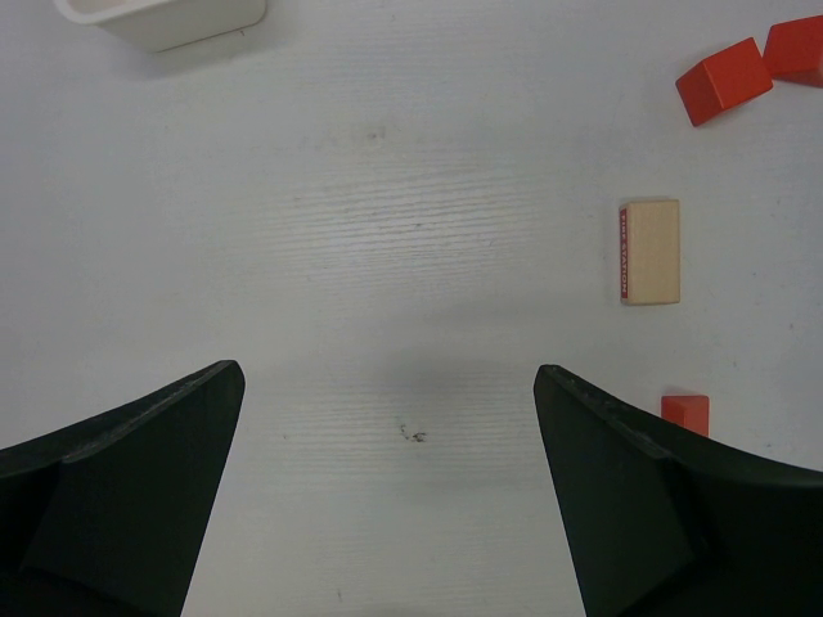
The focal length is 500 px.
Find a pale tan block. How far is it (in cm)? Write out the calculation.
Location: (650, 224)
Endpoints: (650, 201), (650, 304)
Size in the image = 304 − 201 = 103 px
Real size ≈ 5.8 cm
Depth = focal length × real size ÷ size in the image = 500 × 5.8 ÷ 103 = 28.2 cm
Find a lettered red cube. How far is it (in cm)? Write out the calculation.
Location: (733, 76)
Endpoints: (711, 57), (735, 105)
Size in the image = √((735 − 711)² + (105 − 57)²) = 54 px
Real size ≈ 2.8 cm
Depth = focal length × real size ÷ size in the image = 500 × 2.8 ÷ 54 = 25.9 cm
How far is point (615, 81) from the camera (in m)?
0.29
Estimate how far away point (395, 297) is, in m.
0.31
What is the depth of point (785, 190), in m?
0.29
